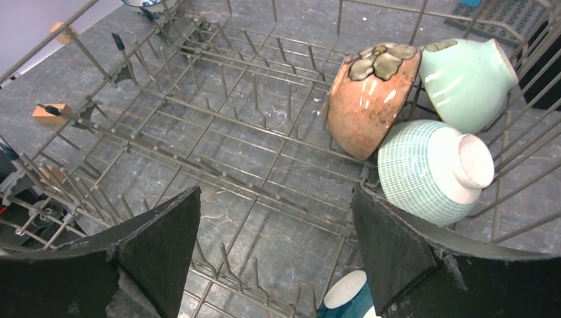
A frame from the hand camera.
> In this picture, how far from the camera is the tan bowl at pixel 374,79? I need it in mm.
Depth: 258 millimeters.
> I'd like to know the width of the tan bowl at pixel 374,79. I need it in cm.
I'd put it at 7.2 centimeters.
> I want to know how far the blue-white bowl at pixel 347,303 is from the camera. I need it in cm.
It's about 20.4 centimeters away.
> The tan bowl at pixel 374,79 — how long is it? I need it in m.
My estimate is 0.112 meters.
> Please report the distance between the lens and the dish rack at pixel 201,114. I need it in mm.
Maybe 447 millimeters.
